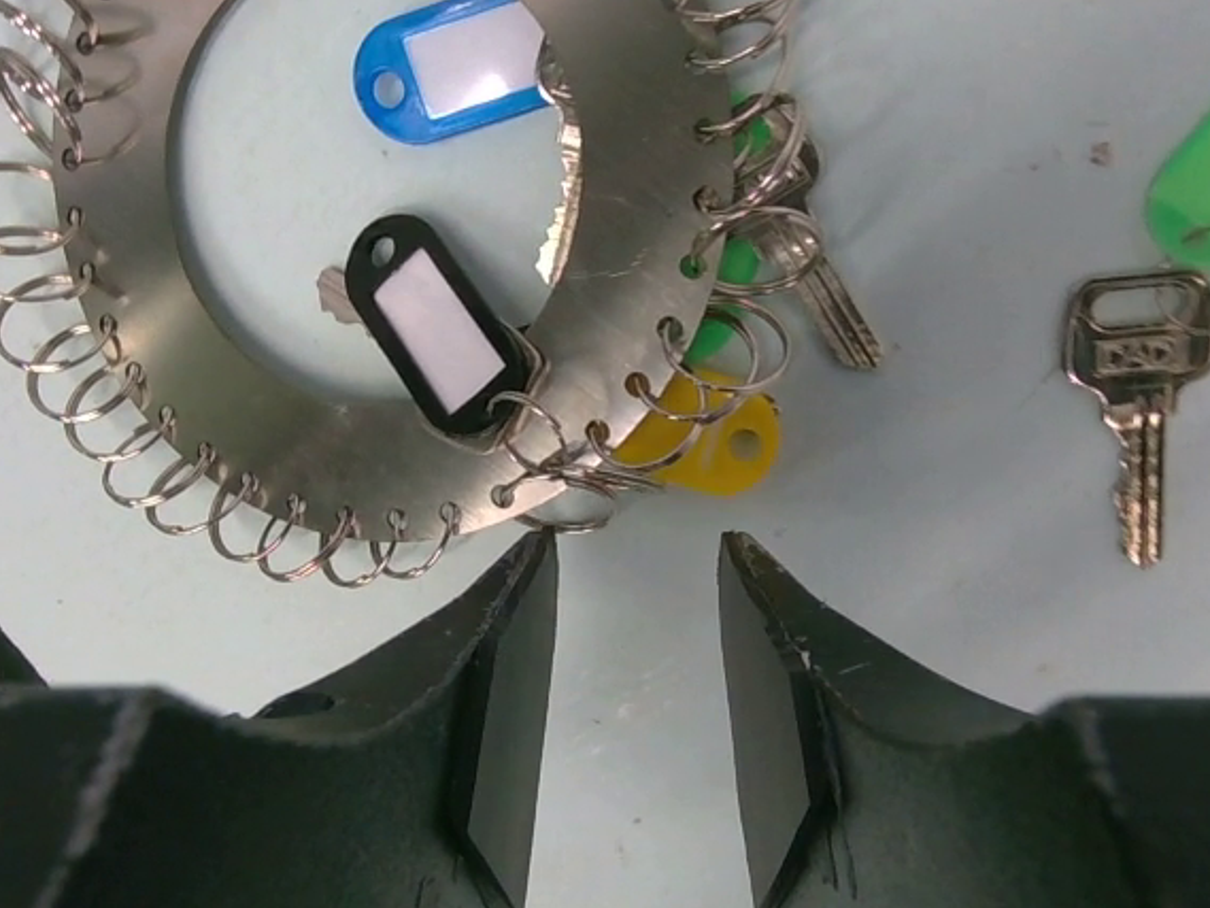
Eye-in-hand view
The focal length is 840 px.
Input: A crop window is centered on the yellow key located at (730, 460). To re-center it on the blue tag located at (443, 71), which way should it slide, left or right?
Output: Left.
Input: In a Ken Burns effect going from the yellow key located at (730, 460) to the metal key located at (1136, 368), does the view drift left or right?
Output: Right.
Input: Turn the image a quarter turn anticlockwise: which of the yellow key located at (730, 460) or the blue tag located at (443, 71) is then nearer the right-hand edge?
Output: The yellow key.
Input: If a robot told to pick up whichever of the blue tag located at (443, 71) or the metal key located at (1136, 368) is on the right grabbed the wrong one, which did it grab?
Output: The blue tag.
